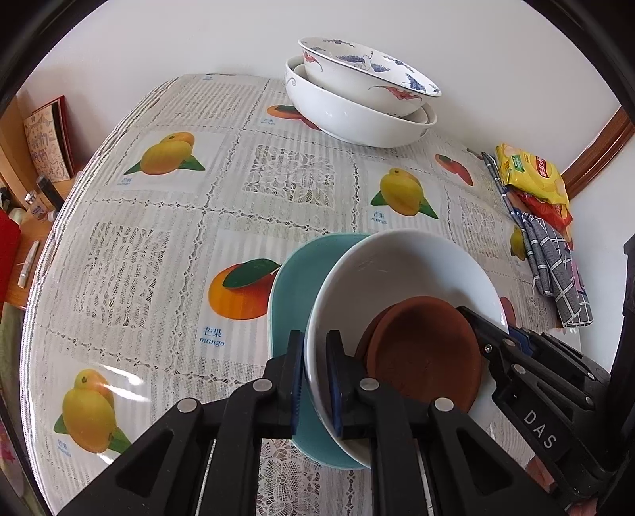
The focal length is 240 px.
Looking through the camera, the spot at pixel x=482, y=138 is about 35.9 centimeters away.
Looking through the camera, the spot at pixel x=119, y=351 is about 11.9 centimeters away.
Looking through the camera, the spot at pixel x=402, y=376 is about 10.6 centimeters away.
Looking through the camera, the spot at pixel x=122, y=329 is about 12.5 centimeters away.
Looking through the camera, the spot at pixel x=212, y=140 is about 20.5 centimeters away.
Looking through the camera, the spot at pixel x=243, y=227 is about 17.6 centimeters away.
